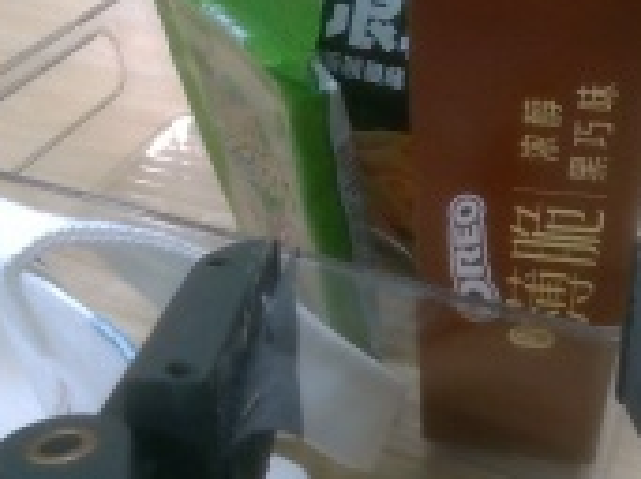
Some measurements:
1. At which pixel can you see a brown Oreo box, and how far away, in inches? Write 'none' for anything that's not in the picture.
x=545, y=76, 6.5 inches
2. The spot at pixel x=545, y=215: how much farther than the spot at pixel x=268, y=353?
Around 3.7 inches.
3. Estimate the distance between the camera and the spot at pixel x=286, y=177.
Around 8.8 inches.
